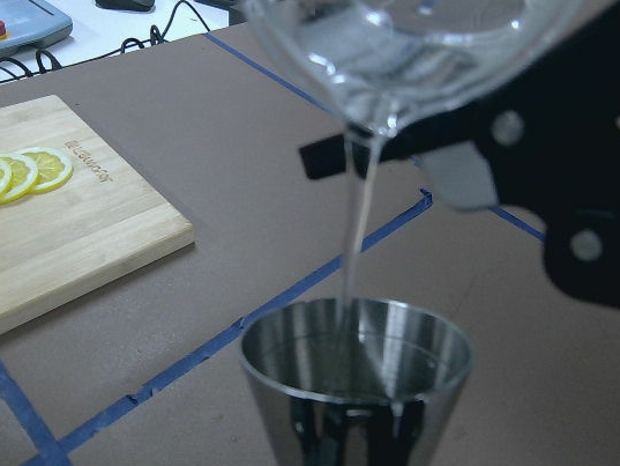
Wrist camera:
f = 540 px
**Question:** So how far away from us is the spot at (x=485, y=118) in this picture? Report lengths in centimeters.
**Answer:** approx. 10.2 centimetres

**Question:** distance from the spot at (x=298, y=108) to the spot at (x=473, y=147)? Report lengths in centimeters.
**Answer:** approx. 50.0 centimetres

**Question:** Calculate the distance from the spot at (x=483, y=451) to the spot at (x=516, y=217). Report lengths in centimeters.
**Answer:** approx. 23.7 centimetres

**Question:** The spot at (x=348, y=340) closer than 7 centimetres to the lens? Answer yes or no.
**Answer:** no

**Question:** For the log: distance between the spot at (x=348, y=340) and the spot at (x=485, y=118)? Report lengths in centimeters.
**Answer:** approx. 7.3 centimetres

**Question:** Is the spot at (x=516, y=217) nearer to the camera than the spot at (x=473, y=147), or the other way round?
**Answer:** the spot at (x=473, y=147)

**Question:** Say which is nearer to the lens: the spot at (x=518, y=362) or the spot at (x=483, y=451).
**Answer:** the spot at (x=483, y=451)

